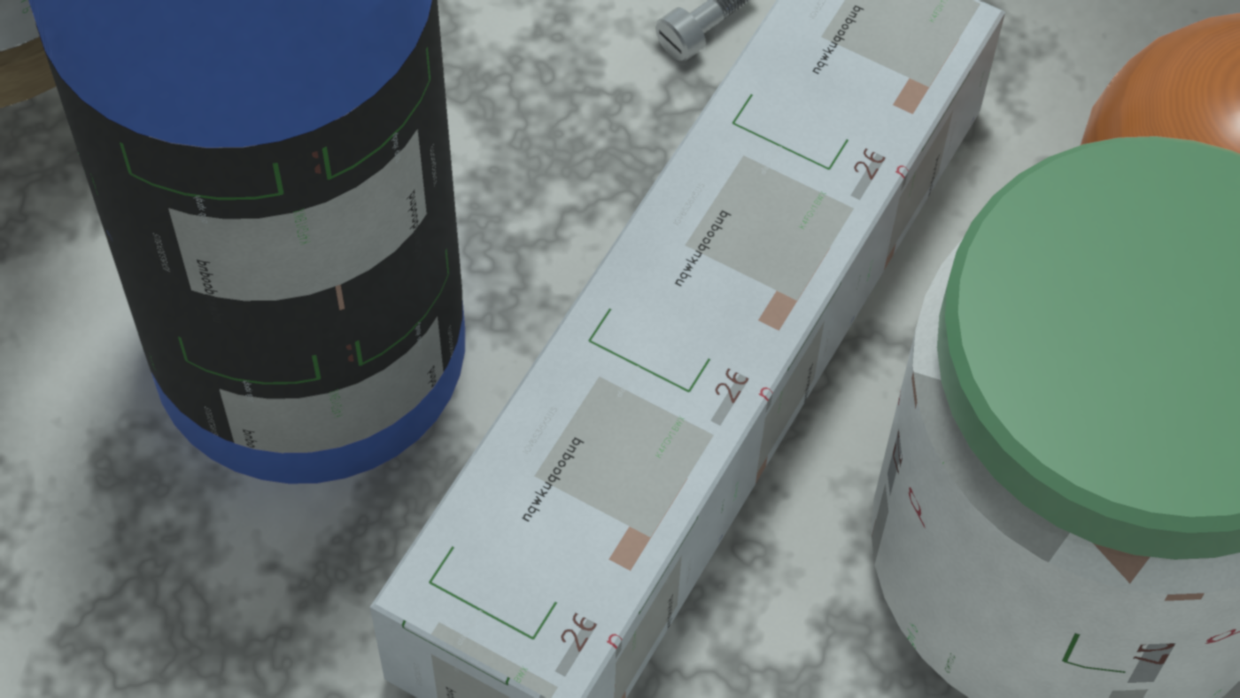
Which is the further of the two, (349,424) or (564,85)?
(564,85)

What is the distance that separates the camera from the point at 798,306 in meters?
0.49

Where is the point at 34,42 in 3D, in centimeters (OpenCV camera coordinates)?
(-11.9, -6.2, 49.7)

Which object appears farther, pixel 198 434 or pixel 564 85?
pixel 564 85

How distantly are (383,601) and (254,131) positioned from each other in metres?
0.10

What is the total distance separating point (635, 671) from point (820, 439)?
0.07 meters

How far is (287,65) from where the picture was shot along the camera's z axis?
1.258ft

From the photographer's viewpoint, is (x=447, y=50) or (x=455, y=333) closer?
(x=455, y=333)

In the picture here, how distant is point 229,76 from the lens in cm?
38.2

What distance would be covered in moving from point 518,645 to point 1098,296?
0.407ft

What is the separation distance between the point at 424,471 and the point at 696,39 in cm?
12.1

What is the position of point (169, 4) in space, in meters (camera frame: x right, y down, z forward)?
(-0.069, -0.053, 0.374)

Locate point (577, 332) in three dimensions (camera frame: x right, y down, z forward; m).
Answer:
(-0.009, -0.003, 0.485)

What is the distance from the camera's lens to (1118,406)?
412mm

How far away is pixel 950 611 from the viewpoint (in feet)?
1.52

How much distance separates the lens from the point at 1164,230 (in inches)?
16.89

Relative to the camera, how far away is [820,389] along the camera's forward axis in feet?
1.72

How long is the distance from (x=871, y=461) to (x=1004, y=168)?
0.08 m

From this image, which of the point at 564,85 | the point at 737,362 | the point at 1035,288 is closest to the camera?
the point at 1035,288

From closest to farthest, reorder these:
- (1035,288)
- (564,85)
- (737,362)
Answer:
(1035,288), (737,362), (564,85)

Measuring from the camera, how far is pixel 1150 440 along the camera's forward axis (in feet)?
1.34

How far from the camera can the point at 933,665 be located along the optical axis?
19.15 inches
